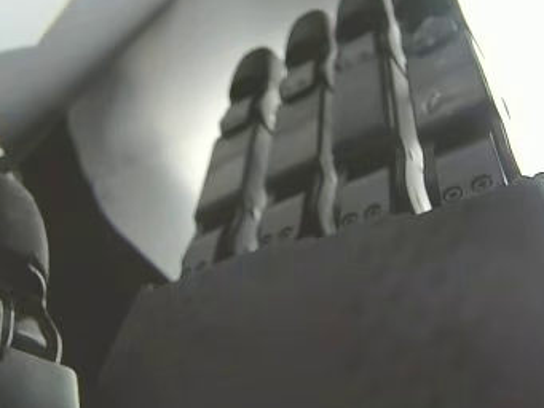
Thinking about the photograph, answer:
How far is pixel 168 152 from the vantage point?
1.625 feet

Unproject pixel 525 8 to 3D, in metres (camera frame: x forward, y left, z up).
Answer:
(0.332, -0.162, 0.125)

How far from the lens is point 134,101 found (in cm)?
49.6

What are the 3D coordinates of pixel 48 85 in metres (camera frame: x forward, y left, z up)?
(0.429, 0.188, 0.100)

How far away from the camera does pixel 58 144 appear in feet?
2.033

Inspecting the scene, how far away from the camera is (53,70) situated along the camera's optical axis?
1.306ft

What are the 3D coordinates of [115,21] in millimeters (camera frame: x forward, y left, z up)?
(381, 118, 137)

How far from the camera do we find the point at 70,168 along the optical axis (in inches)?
24.28

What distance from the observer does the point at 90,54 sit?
42.5cm

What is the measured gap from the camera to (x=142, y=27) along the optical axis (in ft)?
1.474

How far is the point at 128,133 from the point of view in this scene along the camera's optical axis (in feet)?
1.695

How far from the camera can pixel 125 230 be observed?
1.909 feet
